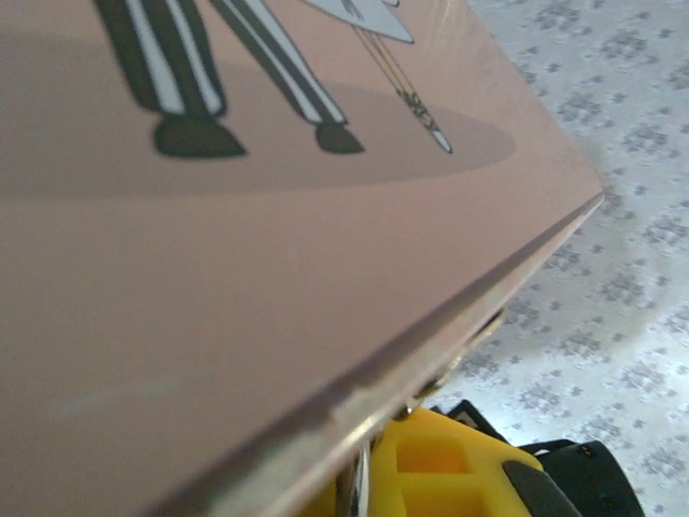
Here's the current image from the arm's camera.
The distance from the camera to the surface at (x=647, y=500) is 54.6 cm.
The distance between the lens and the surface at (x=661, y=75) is 50.6 cm.
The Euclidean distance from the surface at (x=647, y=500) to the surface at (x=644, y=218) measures 36.7 cm.
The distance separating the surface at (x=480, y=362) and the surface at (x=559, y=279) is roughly 14.7 cm.
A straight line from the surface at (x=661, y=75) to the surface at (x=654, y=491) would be 52.6 cm long.
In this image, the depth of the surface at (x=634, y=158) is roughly 51.7 cm.
